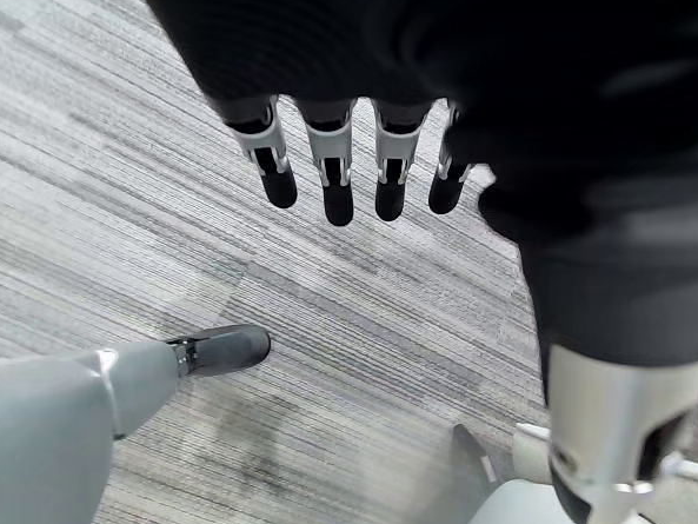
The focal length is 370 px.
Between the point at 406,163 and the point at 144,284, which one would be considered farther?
the point at 144,284

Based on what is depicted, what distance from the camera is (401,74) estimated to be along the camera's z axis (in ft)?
0.22

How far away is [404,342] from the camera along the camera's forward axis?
1.926 feet

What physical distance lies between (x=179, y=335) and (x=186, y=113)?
341 mm

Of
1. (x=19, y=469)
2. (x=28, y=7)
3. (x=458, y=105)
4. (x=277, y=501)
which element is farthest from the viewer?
(x=28, y=7)

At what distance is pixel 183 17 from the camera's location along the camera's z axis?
2.61 inches

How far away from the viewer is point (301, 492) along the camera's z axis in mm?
515

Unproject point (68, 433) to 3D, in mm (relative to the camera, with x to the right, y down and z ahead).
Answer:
(-131, 81, 174)

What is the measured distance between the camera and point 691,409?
6.6cm

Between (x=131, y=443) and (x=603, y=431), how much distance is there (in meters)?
0.58

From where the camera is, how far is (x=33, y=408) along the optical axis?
159mm

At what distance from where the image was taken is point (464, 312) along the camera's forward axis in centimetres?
62.3

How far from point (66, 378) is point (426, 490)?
530 mm

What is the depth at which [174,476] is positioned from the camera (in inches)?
19.43

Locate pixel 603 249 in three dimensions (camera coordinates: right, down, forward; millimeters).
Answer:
(38, -2, 54)

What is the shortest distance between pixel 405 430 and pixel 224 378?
283mm
